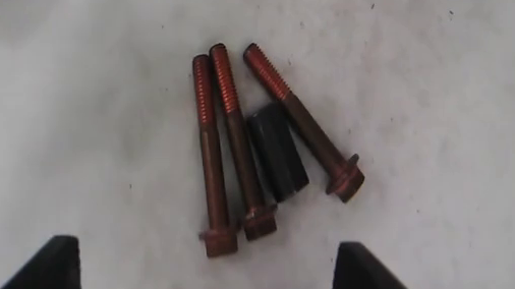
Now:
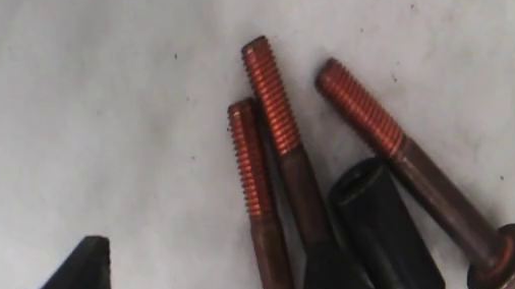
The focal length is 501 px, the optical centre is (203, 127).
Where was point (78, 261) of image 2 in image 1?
on the gripper
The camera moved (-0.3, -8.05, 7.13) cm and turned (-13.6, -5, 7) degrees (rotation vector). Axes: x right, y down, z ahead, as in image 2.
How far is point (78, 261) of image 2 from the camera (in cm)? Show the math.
Match in image 1: it moves with the camera, so can't triangulate
Depth by eye ≈ 10.1 cm
